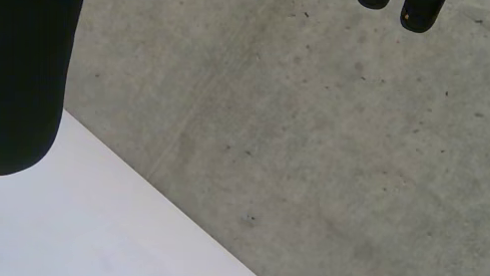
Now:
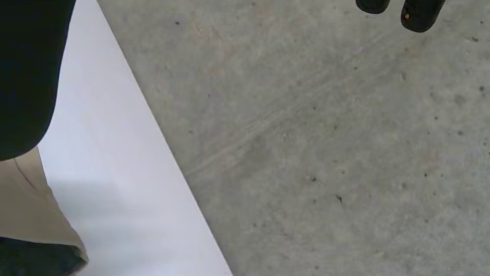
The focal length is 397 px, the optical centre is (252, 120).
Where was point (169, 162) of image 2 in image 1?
[131, 174]
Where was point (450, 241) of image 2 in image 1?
[322, 152]
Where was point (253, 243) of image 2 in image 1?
[207, 204]
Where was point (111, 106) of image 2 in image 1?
[75, 156]
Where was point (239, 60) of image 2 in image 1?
[150, 86]
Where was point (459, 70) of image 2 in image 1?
[290, 40]
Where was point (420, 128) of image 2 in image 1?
[280, 88]
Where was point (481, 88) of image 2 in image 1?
[307, 47]
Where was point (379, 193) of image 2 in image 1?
[270, 139]
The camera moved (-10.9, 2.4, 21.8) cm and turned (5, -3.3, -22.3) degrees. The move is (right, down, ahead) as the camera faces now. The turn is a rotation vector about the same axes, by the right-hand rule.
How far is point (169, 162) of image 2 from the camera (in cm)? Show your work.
Same point in image 1: (131, 174)
Lens distortion: small
Corrected for the turn = (131, 174) rotated by (-5, 3.3, 22.3) degrees = (136, 162)
Disparity in x = 136 - 169 = -33 px
Pixels from centre = 136 - 252 = -116 px
Depth = (focal length * move right - pixels from centre * move ahead) / disparity = (397 * (-10.9) - (-116) * 21.8) / (-33) = (-4327.3 - (-2528.8)) / (-33) = -1798.5 / (-33) = 54.5 cm
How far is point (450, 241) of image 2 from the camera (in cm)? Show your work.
Same point in image 1: (322, 152)
Lens distortion: small
Corrected for the turn = (322, 152) rotated by (-5, 3.3, 22.3) degrees = (322, 216)
Disparity in x = 322 - 450 = -128 px
Pixels from centre = 322 - 252 = 70 px
Depth = (focal length * move right - pixels from centre * move ahead) / disparity = (397 * (-10.9) - 70 * 21.8) / (-128) = (-4327.3 - 1526) / (-128) = -5853.3 / (-128) = 45.7 cm
